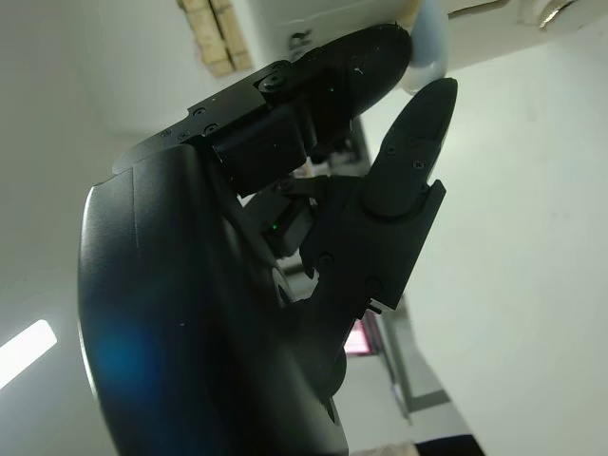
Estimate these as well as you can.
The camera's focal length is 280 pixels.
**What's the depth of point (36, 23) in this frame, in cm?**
210.2 cm

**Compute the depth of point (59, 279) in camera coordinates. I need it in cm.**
177.1 cm

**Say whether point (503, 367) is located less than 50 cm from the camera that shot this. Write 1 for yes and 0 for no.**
1

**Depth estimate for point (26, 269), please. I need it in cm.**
182.4 cm

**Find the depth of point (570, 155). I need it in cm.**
17.4 cm

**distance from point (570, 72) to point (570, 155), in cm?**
4.9 cm

